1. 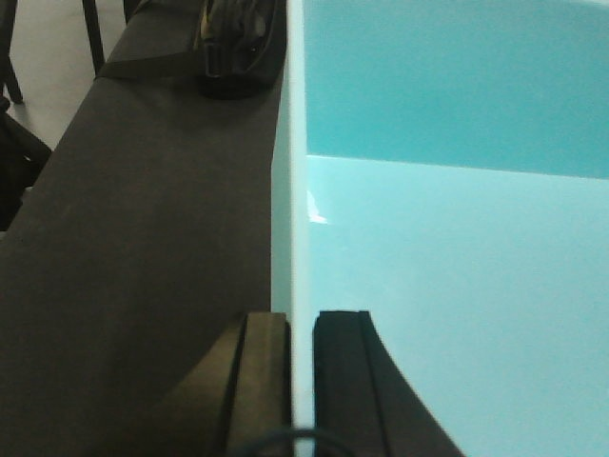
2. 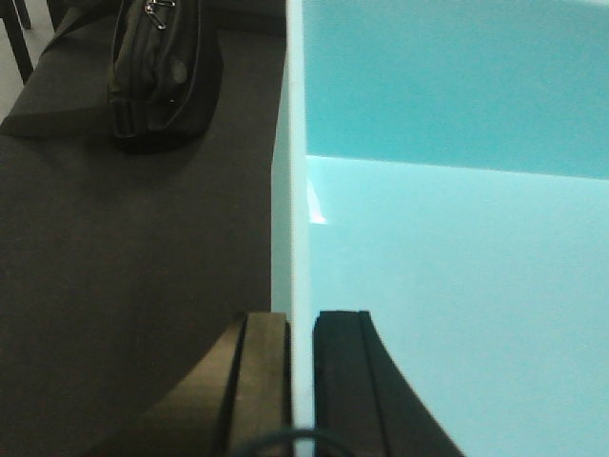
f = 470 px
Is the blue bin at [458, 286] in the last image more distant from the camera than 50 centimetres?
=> No
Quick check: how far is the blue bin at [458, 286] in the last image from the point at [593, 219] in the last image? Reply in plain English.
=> Approximately 8.6 centimetres.
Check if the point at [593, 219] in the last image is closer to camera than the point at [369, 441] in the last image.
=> No
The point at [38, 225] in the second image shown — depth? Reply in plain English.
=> About 58.4 centimetres.
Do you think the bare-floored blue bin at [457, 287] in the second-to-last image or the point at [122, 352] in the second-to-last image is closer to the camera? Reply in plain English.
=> The bare-floored blue bin at [457, 287] in the second-to-last image.
